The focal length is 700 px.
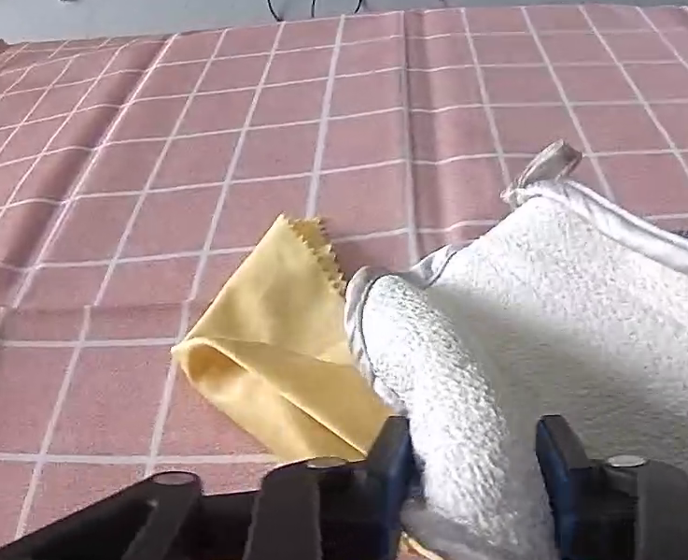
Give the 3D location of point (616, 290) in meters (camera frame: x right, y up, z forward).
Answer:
(0.073, -0.003, 0.177)

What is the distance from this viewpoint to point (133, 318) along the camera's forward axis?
245 millimetres

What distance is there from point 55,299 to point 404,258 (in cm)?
13.7

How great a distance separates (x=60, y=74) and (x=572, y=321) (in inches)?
16.00

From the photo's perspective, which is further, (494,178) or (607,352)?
(494,178)

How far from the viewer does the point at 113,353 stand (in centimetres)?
23.2

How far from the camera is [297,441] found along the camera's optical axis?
183mm

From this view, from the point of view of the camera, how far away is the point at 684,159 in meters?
0.272

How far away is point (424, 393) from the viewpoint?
127 millimetres

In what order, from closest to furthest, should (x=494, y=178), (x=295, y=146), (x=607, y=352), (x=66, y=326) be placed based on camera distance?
(x=607, y=352), (x=66, y=326), (x=494, y=178), (x=295, y=146)

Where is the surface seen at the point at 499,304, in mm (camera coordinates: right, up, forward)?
(41, -7, 182)

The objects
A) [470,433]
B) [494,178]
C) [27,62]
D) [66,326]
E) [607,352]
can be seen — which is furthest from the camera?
[27,62]

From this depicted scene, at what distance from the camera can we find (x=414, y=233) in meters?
0.257

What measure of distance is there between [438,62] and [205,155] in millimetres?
137

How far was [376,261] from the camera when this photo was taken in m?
0.249

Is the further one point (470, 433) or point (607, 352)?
point (607, 352)

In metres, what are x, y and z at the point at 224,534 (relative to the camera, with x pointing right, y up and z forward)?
(-0.017, -0.034, 0.089)

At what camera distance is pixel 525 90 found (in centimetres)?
33.2

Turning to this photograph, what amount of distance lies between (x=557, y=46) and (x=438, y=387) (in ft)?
1.009

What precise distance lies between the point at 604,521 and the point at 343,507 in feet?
0.122

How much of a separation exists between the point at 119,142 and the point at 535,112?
21.1cm

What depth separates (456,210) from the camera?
0.263 meters

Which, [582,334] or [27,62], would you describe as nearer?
[582,334]
